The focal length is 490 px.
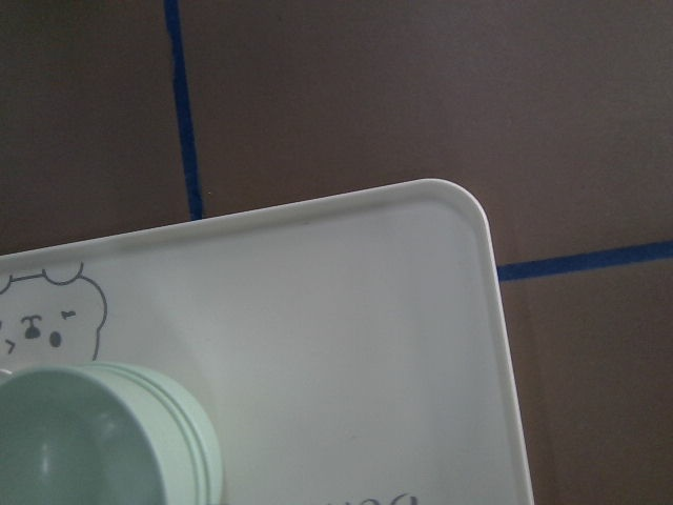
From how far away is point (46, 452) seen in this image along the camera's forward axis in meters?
0.279

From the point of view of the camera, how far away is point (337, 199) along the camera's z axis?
30.2 centimetres

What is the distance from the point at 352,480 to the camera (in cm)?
29.1

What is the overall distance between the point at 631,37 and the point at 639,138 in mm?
61

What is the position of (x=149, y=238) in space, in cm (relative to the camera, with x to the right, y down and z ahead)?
(-12.3, -0.8, 31.9)

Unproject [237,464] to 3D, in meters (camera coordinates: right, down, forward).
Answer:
(-0.062, 0.133, 0.302)

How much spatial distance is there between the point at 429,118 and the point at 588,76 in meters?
0.096

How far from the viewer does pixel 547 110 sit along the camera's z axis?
29.2 centimetres

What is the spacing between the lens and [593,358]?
0.279 meters

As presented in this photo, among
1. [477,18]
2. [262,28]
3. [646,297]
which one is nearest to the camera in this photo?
[646,297]

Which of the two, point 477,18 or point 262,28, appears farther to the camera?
point 262,28

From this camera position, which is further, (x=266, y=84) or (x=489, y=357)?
(x=266, y=84)

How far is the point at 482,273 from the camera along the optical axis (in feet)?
0.947

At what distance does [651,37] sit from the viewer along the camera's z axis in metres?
0.286

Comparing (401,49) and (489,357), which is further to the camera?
(401,49)

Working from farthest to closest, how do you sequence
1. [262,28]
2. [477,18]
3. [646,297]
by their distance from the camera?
1. [262,28]
2. [477,18]
3. [646,297]

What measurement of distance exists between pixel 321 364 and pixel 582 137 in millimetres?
208

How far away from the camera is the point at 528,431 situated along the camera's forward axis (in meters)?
0.281

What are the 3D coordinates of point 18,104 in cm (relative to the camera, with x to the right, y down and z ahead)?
(-22.9, -10.5, 34.6)

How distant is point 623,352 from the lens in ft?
0.908

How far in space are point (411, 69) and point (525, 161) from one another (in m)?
0.090

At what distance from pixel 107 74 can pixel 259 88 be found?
0.363ft
